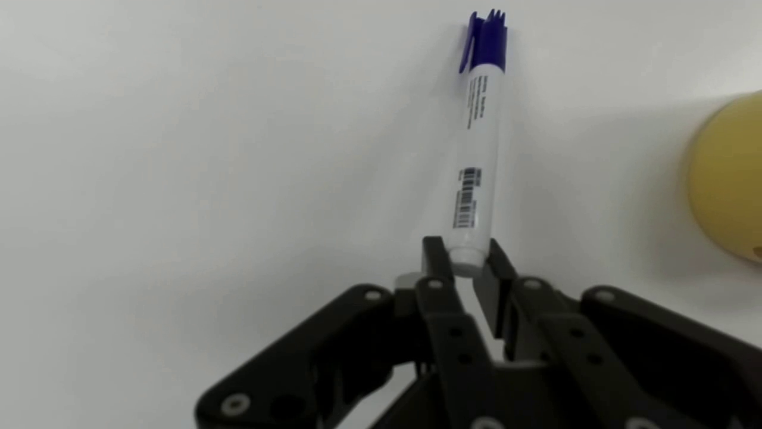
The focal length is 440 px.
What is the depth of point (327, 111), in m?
0.226
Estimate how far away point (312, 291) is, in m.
0.237
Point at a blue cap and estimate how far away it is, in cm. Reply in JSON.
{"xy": [492, 44], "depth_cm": 19.1}
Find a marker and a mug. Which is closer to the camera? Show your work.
Marker: at (479, 149), depth ~ 17.1 cm
Mug: at (735, 185), depth ~ 19.9 cm
Comparison: 17.1 < 19.9
Answer: marker
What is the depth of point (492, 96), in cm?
18.1
